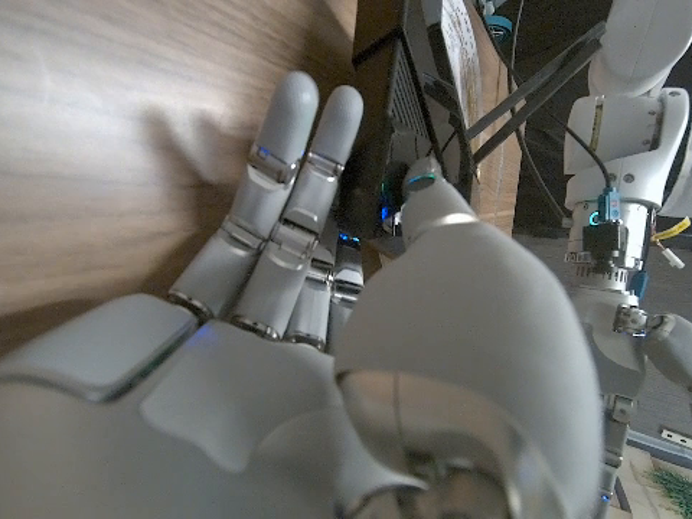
Query: the camera and pixel (143, 85) less than 4.8 cm apart?
Result: no
Query: the camera and pixel (493, 222) less than 41 cm apart?
Result: no
Query: the camera and pixel (49, 58) less than 4 cm apart?
Result: no
Query: the camera and pixel (9, 205) less than 20 cm apart?
Result: yes
Query: the camera and pixel (251, 101) less than 7 cm apart?
Result: no
